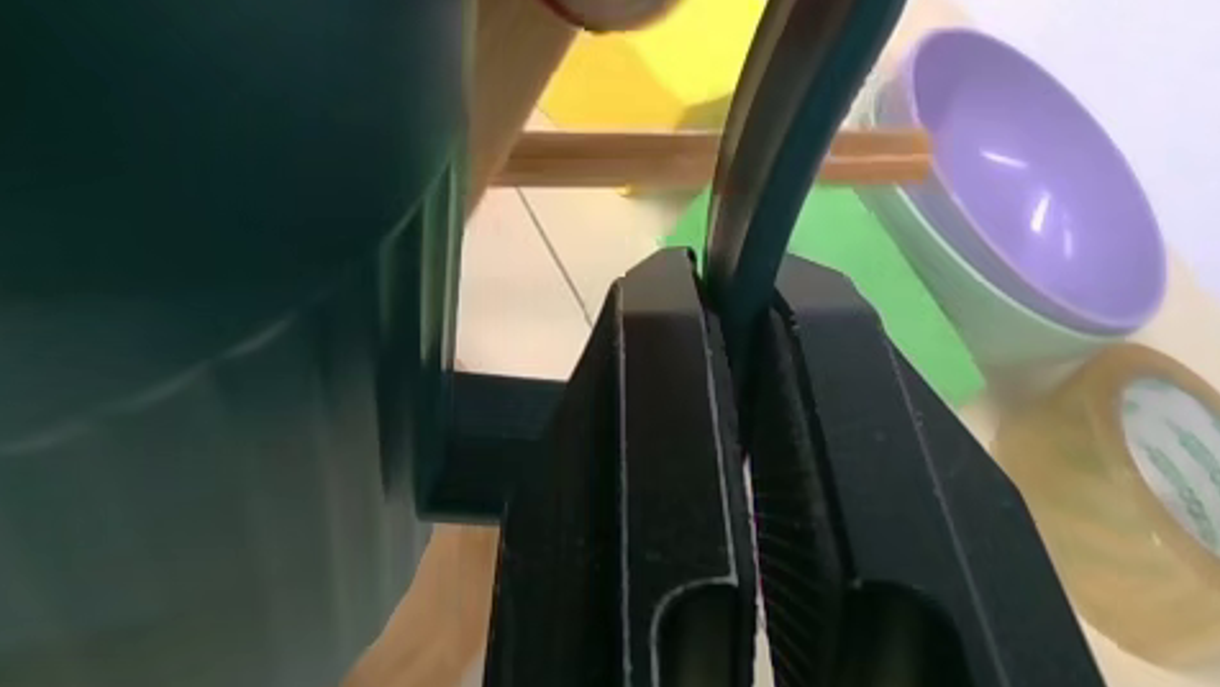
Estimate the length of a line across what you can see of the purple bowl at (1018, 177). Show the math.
Physical size ~ 12.9 cm
Edges: (900, 68), (1157, 304)
Size in pixels = sqrt((1157 - 900)**2 + (304 - 68)**2) = 349 px
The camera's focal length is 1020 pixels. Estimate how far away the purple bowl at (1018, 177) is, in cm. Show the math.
Depth = focal length * physical size / size in pixels = 1020 * 12.9 / 349 = 37.7 cm
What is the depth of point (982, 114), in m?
0.415
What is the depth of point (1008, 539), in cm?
6.2
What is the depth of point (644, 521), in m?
0.061
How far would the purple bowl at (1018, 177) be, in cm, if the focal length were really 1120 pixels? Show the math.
Depth = focal length * physical size / size in pixels = 1120 * 12.9 / 349 = 41.4 cm
